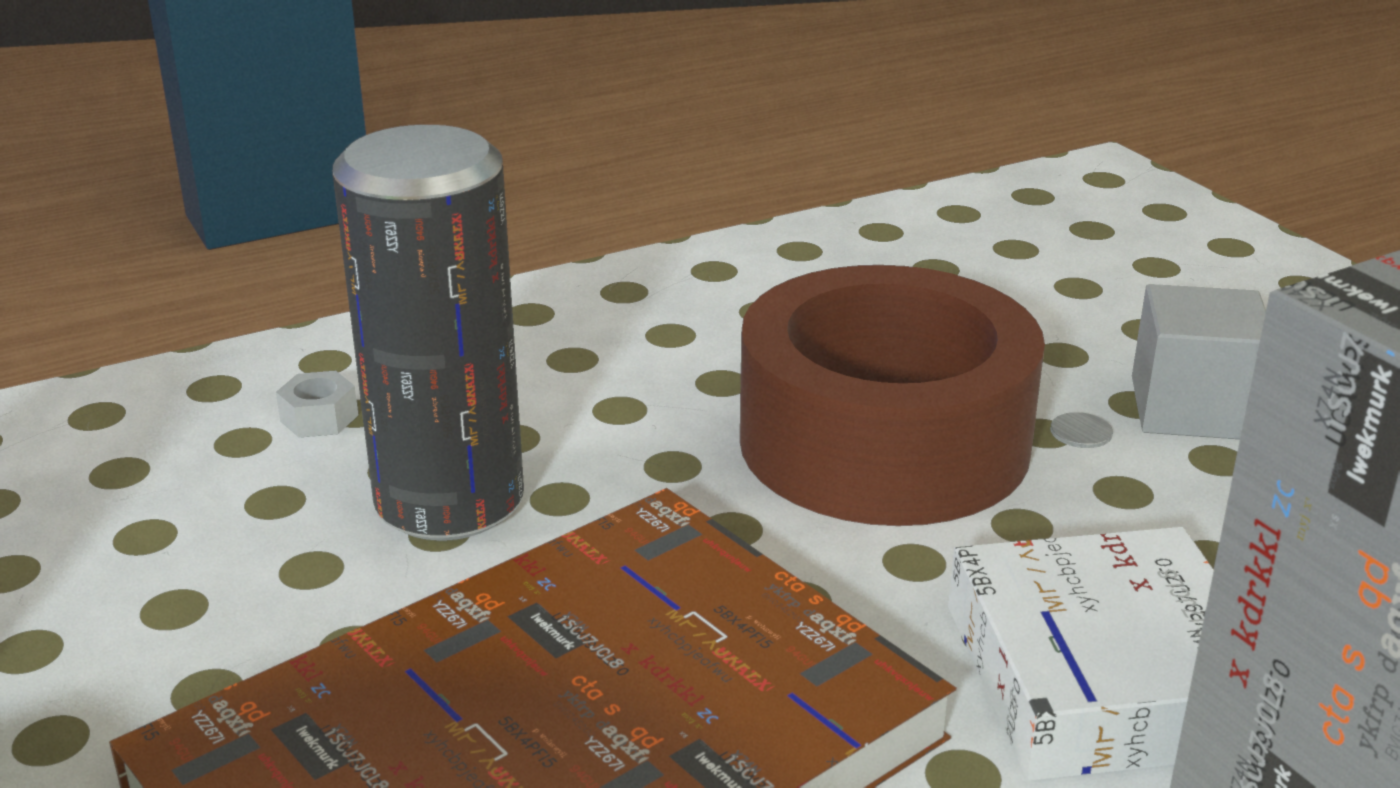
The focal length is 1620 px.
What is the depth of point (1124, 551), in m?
0.51
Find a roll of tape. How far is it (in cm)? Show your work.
Location: (889, 427)
Opposite edges: (740, 392), (1037, 398)
Apparent size = √((1037 − 740)² + (398 − 392)²) = 297 px
Actual size ≈ 10.5 cm
Distance = focal length × actual size / apparent size = 1620 × 10.5 / 297 = 57.3 cm
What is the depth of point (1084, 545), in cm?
51.3
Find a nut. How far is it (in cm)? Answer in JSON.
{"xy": [317, 404], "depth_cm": 61.0}
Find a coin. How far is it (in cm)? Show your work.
Location: (1081, 430)
Opposite edges: (1051, 430), (1112, 430)
Apparent size = 1112 − 1051 = 61 px
Actual size ≈ 2.3 cm
Distance = focal length × actual size / apparent size = 1620 × 2.3 / 61 = 61.1 cm
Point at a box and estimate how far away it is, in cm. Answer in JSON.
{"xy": [1085, 644], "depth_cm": 47.1}
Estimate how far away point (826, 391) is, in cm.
55.1
